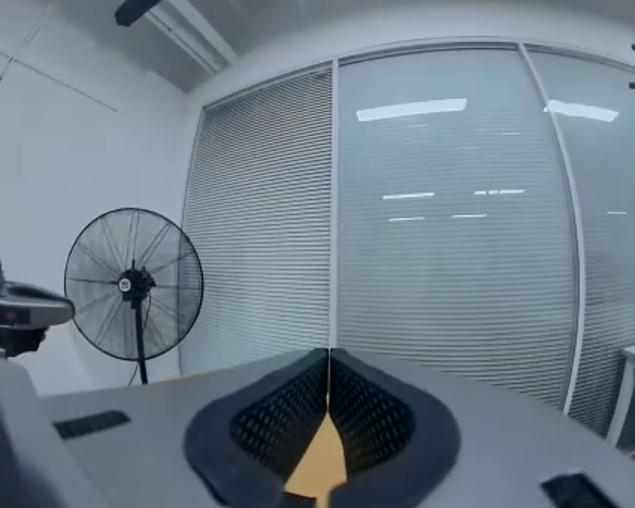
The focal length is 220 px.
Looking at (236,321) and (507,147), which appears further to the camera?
(236,321)

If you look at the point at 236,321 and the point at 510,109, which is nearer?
the point at 510,109

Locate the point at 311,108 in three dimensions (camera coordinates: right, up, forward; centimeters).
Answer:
(-4.3, 81.2, 112.1)

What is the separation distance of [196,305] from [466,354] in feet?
4.198

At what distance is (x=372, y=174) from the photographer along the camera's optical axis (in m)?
0.964

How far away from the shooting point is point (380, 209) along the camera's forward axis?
94.3cm

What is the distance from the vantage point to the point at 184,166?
1.457 meters

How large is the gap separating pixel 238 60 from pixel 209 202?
3.926 ft

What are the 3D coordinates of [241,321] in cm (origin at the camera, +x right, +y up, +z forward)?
(-41.8, -37.2, 118.7)

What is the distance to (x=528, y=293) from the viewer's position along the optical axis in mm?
688

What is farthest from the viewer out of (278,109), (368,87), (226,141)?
(226,141)

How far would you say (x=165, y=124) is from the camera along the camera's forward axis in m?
1.426

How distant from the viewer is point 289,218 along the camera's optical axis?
1117 mm

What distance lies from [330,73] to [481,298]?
1405mm

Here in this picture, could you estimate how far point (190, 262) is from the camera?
3.609ft

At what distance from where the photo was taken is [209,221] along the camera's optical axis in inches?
52.30

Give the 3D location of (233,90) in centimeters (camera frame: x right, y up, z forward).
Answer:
(-61.1, 115.0, 133.8)

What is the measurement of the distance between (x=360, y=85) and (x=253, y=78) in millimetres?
817

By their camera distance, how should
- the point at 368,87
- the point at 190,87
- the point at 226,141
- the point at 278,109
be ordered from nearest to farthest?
the point at 368,87 → the point at 278,109 → the point at 226,141 → the point at 190,87

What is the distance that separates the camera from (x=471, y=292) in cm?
78.2

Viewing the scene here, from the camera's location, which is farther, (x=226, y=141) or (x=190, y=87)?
(x=190, y=87)

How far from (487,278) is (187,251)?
1.397m

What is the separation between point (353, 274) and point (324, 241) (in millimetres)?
202
